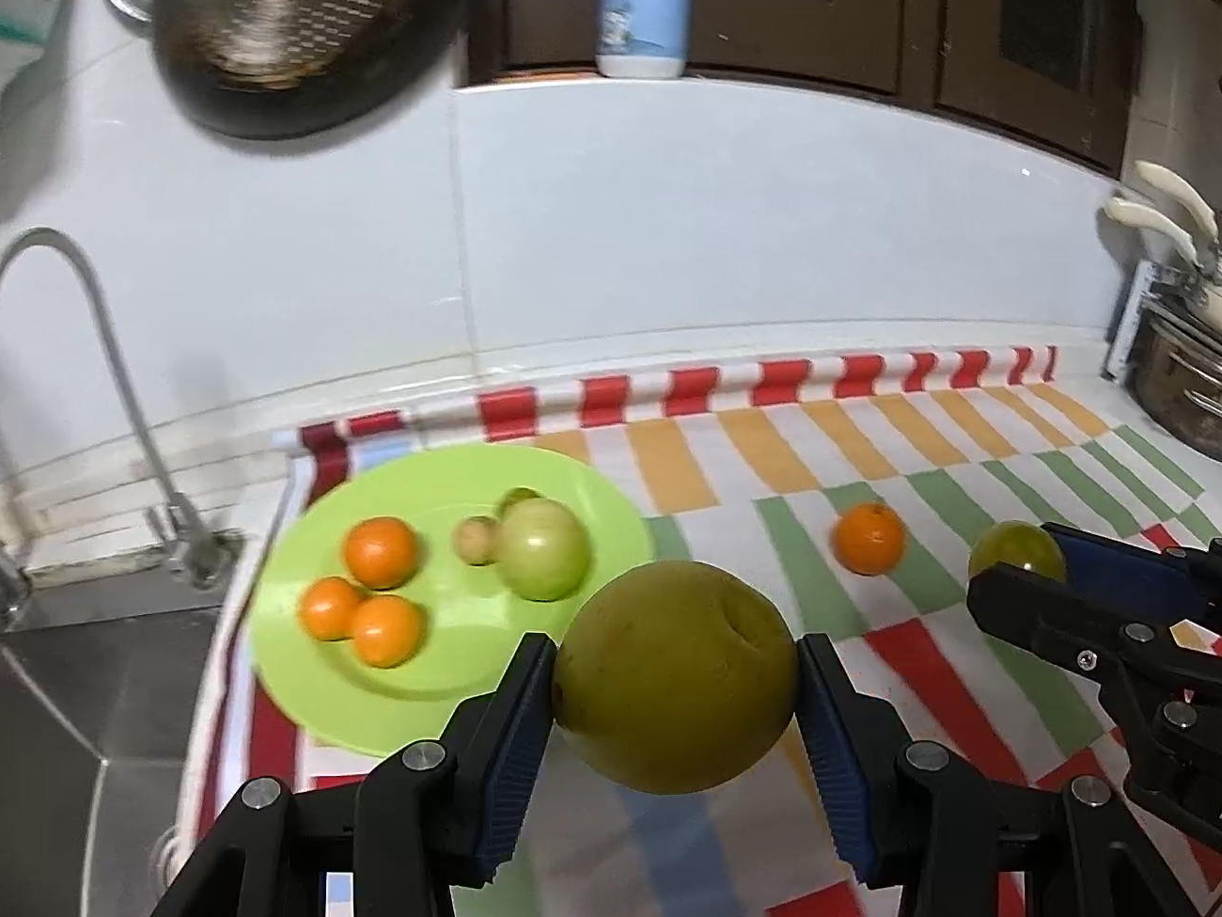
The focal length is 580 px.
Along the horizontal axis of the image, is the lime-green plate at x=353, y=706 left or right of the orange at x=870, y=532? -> Left.
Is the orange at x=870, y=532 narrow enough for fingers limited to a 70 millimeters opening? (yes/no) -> Yes.
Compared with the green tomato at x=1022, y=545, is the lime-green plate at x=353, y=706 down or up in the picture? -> Down.
